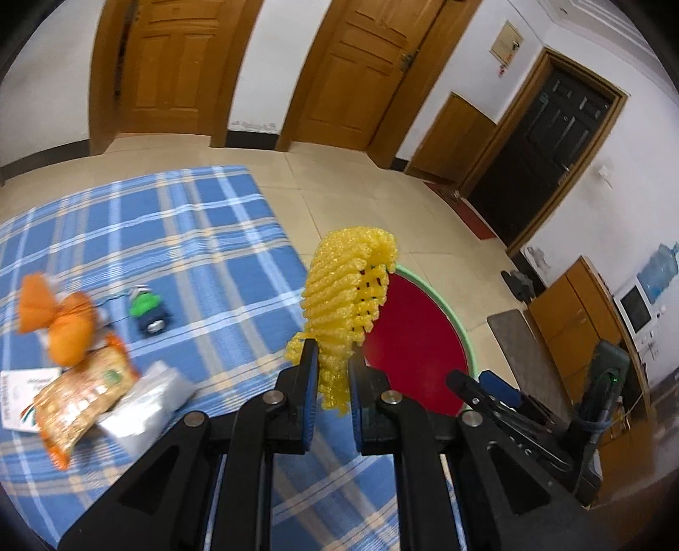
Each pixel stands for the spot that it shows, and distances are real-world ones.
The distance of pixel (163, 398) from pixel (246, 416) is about 0.097 metres.
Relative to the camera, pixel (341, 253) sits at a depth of 0.121 metres.
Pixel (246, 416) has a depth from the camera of 0.064 metres.
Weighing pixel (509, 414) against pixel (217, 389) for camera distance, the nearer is pixel (509, 414).
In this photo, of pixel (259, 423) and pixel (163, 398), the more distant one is pixel (163, 398).
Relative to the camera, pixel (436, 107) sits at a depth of 1.642 metres.
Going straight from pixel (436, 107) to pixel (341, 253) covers 2.197 metres.
